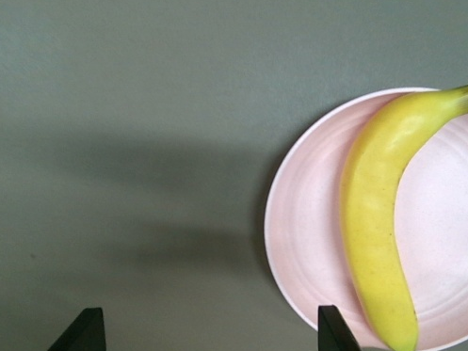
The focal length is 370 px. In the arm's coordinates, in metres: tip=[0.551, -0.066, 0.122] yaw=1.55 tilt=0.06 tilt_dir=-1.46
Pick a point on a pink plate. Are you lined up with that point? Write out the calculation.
Pink plate: at (464, 215)
Where the gripper would land: (231, 239)
Error right in the image ≈ 0.177 m
Error up in the image ≈ 0.021 m
Image right, in the arm's axes = (cos(yaw), sin(yaw)) = (cos(1.55), sin(1.55)) = (0.021, 1.000)
Image up, in the arm's axes = (-sin(yaw), cos(yaw)) = (-1.000, 0.021)
Move = error right · image right + error up · image up = 0.177 · (0.021, 1.000) + 0.021 · (-1.000, 0.021) = (-0.017, 0.177) m
Goal = tip + move = (0.551, -0.066) + (-0.017, 0.177) = (0.534, 0.111) m
Length of the move = √((-0.017)² + 0.177²) = 0.178 m
Lined up (within 0.02 m)? 0.178 ≥ 0.02, so no
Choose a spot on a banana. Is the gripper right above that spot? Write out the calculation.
Banana: at (380, 153)
Where the gripper would land: (231, 239)
Error right in the image ≈ 0.100 m
Error up in the image ≈ 0.069 m
Image right, in the arm's axes = (cos(yaw), sin(yaw)) = (cos(1.55), sin(1.55)) = (0.021, 1.000)
Image up, in the arm's axes = (-sin(yaw), cos(yaw)) = (-1.000, 0.021)
Move = error right · image right + error up · image up = 0.100 · (0.021, 1.000) + 0.069 · (-1.000, 0.021) = (-0.067, 0.101) m
Goal = tip + move = (0.551, -0.066) + (-0.067, 0.101) = (0.484, 0.035) m
Length of the move = √((-0.067)² + 0.101²) = 0.121 m
Lined up (within 0.02 m)? 0.121 ≥ 0.02, so no
